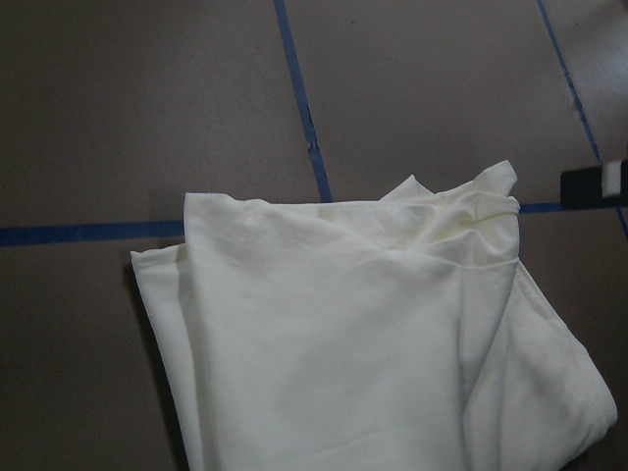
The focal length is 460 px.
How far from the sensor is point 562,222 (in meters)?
0.469

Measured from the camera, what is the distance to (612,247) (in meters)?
0.496

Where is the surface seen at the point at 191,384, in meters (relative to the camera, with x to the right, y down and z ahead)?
(-0.066, 0.079, 0.246)

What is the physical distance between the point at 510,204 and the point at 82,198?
296 millimetres

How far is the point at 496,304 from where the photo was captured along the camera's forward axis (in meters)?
0.338

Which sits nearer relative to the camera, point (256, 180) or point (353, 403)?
point (353, 403)

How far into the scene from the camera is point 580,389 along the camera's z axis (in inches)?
14.67

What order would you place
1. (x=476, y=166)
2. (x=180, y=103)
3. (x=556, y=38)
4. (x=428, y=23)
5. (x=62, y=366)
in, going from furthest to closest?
(x=556, y=38), (x=428, y=23), (x=476, y=166), (x=180, y=103), (x=62, y=366)

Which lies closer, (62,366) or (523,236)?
(62,366)

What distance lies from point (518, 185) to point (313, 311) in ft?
0.935

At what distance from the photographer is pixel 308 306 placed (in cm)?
27.9

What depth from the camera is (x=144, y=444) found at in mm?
235

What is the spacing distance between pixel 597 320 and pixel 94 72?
481 millimetres

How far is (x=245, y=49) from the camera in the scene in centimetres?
34.7

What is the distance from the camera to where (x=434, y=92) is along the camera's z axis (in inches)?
17.24

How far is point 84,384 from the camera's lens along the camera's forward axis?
232mm

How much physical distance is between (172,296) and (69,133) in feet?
0.375

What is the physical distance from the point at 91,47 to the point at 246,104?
0.104 metres

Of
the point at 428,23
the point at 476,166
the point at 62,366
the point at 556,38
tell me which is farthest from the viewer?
the point at 556,38

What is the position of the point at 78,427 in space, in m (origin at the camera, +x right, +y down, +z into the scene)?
(-0.117, 0.094, 0.226)

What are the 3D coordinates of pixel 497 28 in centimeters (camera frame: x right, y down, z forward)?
(21.1, -24.2, 52.7)

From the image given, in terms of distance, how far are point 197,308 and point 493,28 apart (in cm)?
47.1

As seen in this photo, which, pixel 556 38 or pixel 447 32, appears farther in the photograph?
pixel 556 38
